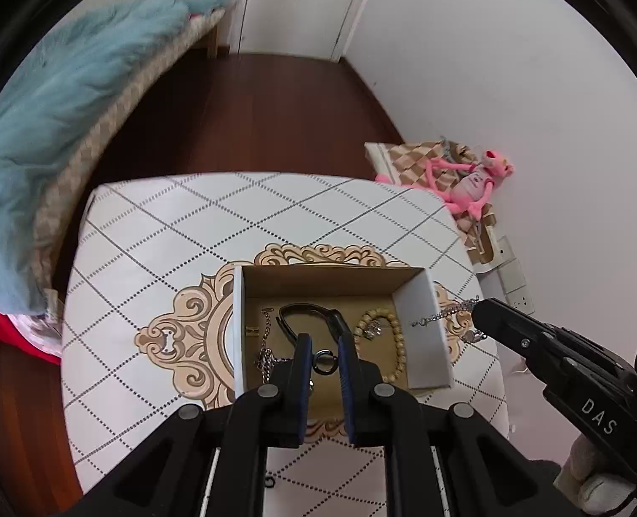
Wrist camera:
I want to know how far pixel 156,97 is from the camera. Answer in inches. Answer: 42.3 in
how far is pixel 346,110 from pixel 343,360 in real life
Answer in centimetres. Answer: 157.9 cm
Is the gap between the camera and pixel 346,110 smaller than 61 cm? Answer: No
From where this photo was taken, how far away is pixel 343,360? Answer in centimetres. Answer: 9.7 cm
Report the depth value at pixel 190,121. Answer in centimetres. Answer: 101.5 cm
